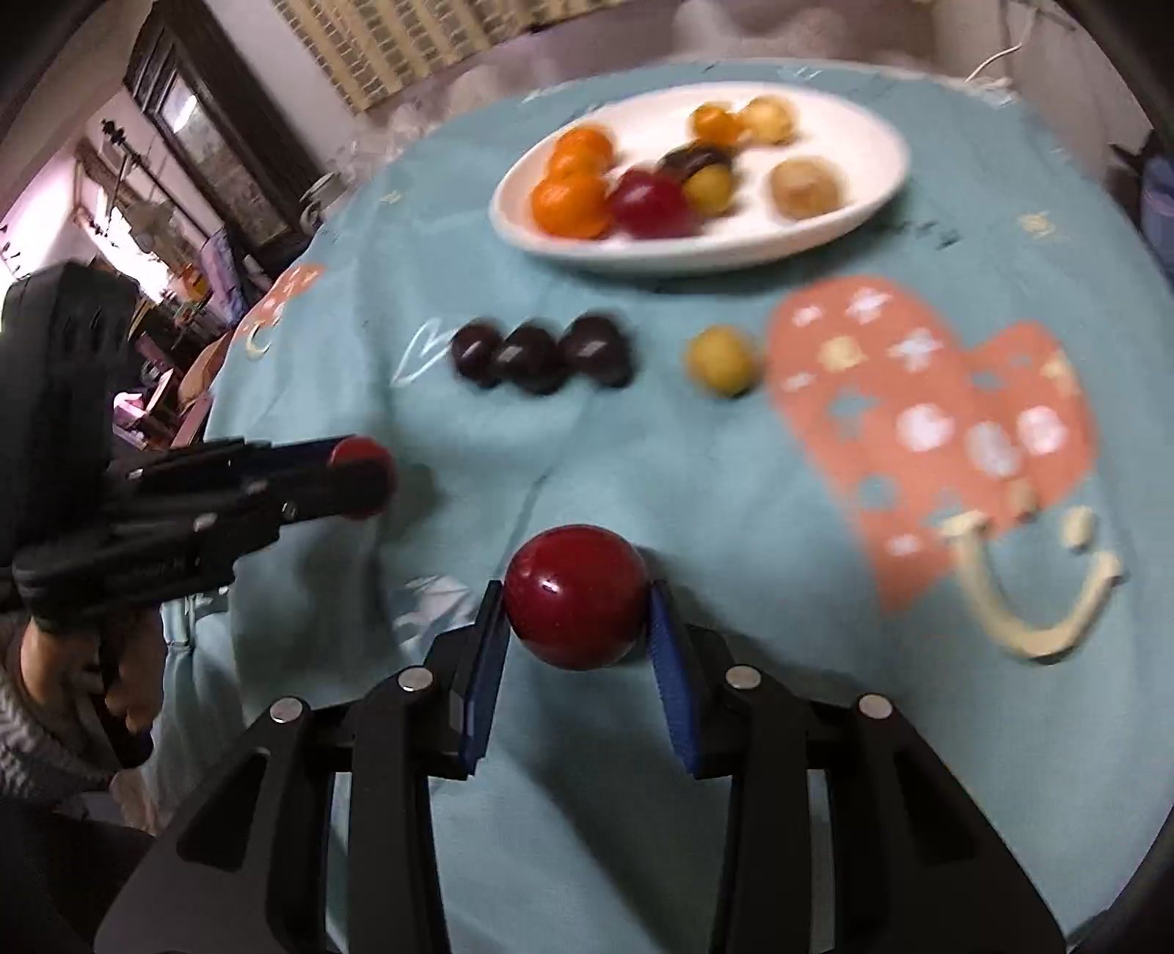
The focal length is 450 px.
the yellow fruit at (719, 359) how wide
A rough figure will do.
Approx. 1 in
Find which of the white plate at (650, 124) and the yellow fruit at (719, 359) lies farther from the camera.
The white plate
